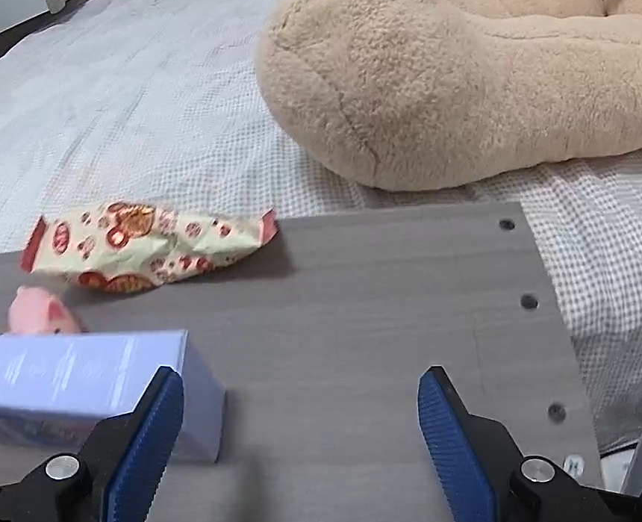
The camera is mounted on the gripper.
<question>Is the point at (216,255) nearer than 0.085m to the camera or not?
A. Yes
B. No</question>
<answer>B.</answer>
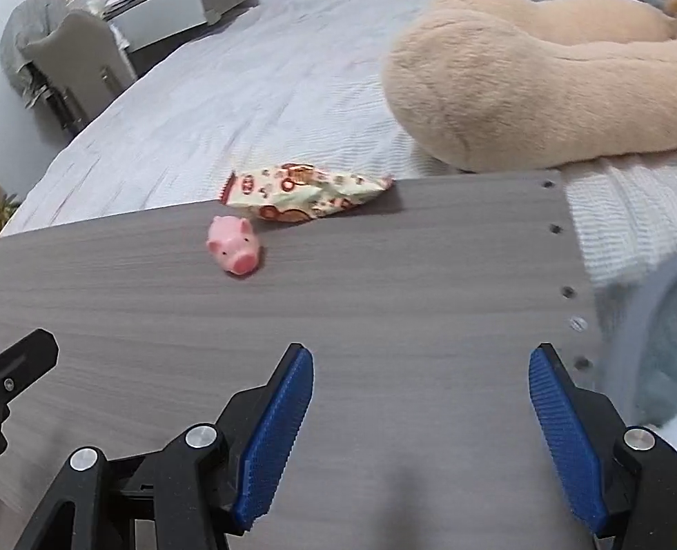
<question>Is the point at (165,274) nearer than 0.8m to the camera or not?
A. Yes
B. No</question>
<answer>A.</answer>
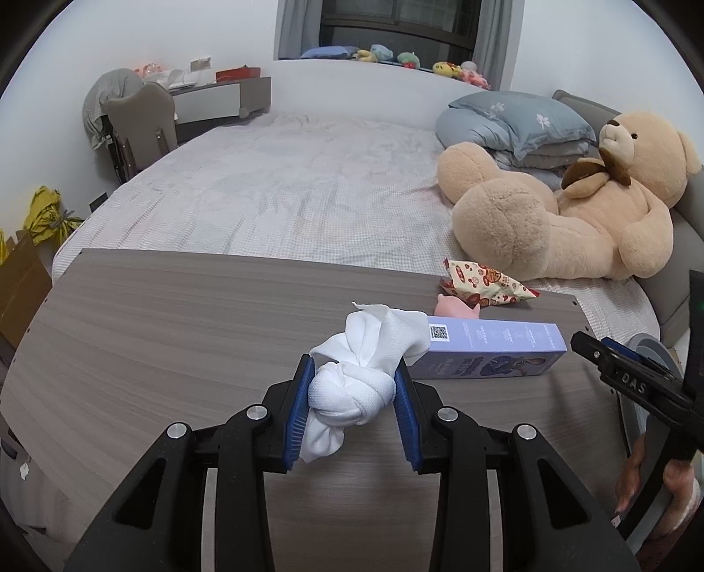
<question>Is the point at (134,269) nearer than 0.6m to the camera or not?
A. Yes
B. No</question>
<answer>A.</answer>
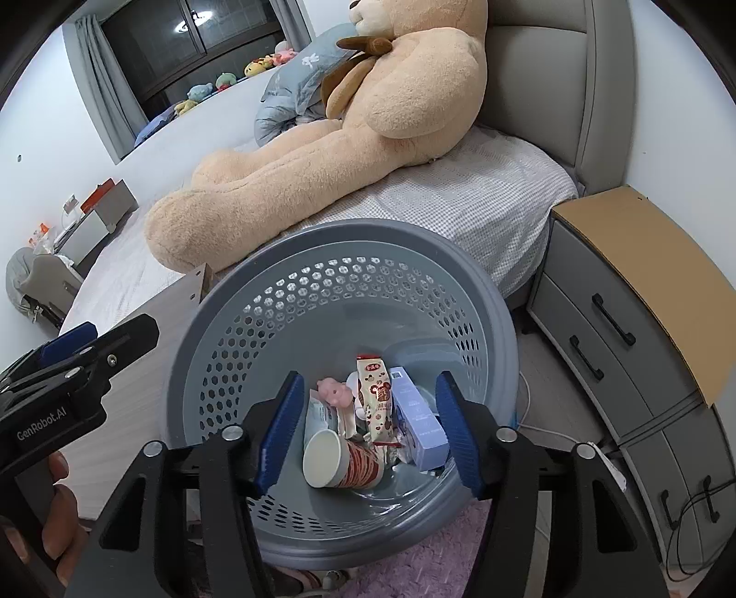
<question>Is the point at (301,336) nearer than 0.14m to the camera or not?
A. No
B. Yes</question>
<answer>A.</answer>
